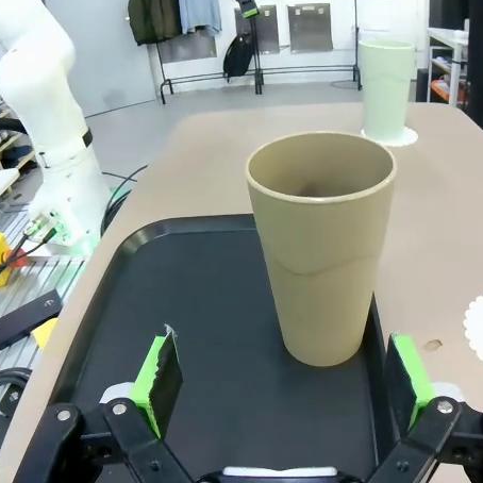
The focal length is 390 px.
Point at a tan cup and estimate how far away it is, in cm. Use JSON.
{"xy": [302, 168], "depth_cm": 25.3}
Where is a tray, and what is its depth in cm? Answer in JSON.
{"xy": [253, 407], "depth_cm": 26.1}
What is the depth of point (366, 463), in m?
0.219
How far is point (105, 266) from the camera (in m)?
0.399
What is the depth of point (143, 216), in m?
0.478
